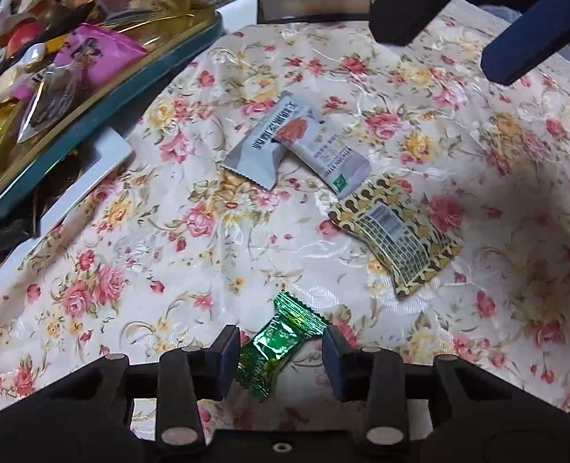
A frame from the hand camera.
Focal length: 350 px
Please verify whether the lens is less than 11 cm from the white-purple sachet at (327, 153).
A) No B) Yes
A
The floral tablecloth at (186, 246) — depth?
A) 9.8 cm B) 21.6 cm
B
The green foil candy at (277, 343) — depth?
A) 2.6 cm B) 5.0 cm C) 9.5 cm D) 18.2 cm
D
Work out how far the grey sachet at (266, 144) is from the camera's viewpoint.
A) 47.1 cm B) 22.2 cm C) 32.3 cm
B
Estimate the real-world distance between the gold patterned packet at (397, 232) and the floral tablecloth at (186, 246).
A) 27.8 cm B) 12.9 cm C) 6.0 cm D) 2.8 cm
B
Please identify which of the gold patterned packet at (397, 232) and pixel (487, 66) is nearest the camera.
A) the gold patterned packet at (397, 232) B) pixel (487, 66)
B
